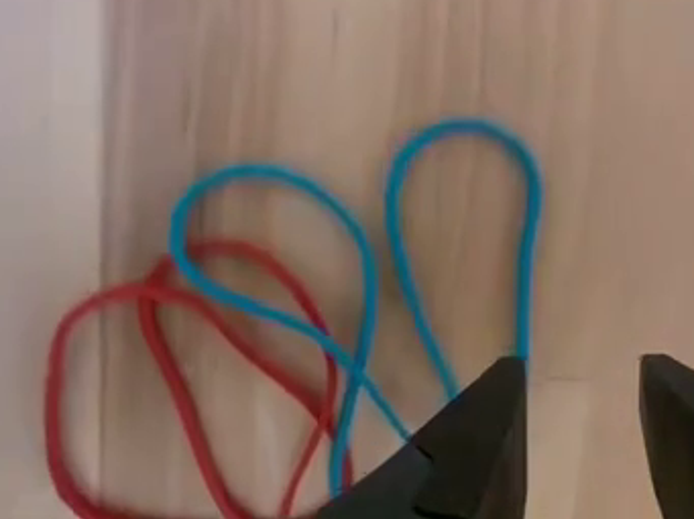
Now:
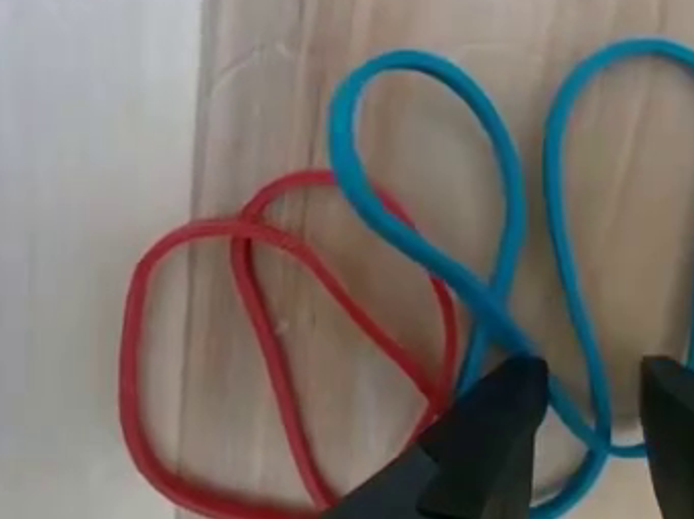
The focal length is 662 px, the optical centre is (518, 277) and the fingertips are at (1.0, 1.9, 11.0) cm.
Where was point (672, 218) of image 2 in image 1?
[497, 258]
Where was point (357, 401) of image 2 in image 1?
[257, 429]
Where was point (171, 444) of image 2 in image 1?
[93, 476]
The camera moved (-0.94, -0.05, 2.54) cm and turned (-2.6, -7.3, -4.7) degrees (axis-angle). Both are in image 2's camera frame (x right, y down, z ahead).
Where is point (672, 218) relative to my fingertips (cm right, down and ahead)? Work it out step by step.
Same point in image 1: (497, 258)
Lens distortion: small
With the camera's turn undone = (497, 258) rotated by (2.6, 7.3, 4.7) degrees = (584, 230)
Disparity in x = 584 − 672 = -88 px
Pixels from centre = 584 − 518 = 66 px
Depth = (focal length × move right − pixels from centre × move ahead) ÷ disparity = (662 × (-0.94) − 66 × 2.54) ÷ (-88) = (-622.28 − 167.64) ÷ (-88) = -789.92 ÷ (-88) = 9.0 cm
Right of the camera = (x − centre x) × depth ÷ focal length = (672 − 518) × 9.0 ÷ 662 = 2.1 cm
Down from the camera = (y − centre y) × depth ÷ focal length = (218 − 277) × 9.0 ÷ 662 = -0.8 cm
From the fingertips = (right, down, depth) − fingertips = (2.1, -0.8, 9.0) − (1.0, 1.9, 11.0) = (1.1, -2.7, -2.0) cm
Between the fingers? no
